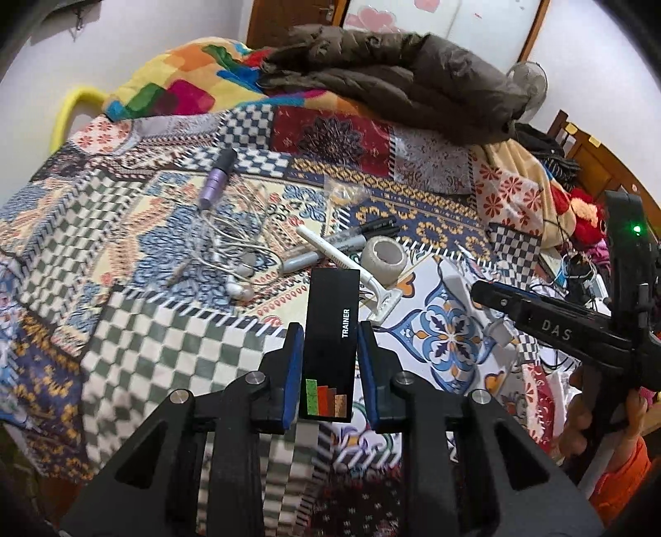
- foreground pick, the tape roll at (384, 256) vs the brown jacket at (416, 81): tape roll
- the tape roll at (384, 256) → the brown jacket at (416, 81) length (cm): 32
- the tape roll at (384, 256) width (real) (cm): 4
